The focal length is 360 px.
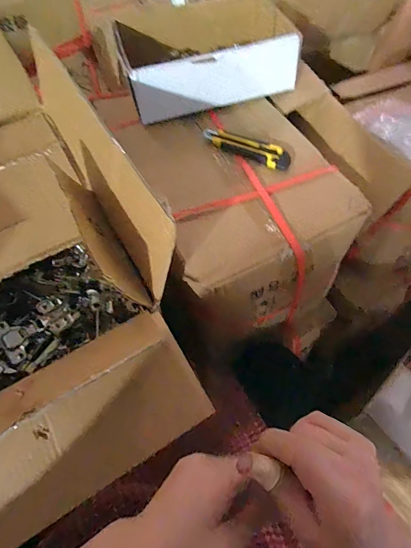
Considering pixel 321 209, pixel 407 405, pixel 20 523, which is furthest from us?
pixel 407 405

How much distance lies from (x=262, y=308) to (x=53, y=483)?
33.5 centimetres

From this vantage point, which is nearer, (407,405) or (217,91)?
(217,91)

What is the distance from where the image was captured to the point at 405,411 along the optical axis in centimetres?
71.5

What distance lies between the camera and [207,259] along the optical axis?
1.612 feet

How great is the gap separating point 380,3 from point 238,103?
496mm

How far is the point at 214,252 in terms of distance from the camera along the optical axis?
0.498m

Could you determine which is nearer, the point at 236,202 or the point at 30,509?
the point at 30,509

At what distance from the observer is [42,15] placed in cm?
113.0

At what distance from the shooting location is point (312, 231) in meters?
0.500

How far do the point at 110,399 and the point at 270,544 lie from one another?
238 millimetres

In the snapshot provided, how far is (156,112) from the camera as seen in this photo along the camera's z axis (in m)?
0.619

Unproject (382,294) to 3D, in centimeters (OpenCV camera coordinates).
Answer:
(39.2, 4.5, 78.1)

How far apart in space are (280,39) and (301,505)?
634mm

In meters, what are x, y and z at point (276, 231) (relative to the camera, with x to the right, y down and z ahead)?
(0.104, -0.062, 0.514)

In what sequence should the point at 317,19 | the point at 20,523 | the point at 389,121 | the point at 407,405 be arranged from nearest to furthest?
the point at 20,523
the point at 389,121
the point at 407,405
the point at 317,19

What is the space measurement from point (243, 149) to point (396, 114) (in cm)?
32.3

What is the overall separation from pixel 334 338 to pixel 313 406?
5.72 inches

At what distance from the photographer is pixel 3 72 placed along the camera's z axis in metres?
0.684

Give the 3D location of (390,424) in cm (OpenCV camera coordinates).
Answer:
(36.0, 29.2, 70.2)

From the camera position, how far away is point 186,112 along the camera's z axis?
0.631 metres

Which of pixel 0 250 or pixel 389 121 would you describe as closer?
pixel 0 250

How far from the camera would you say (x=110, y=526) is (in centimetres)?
30.0
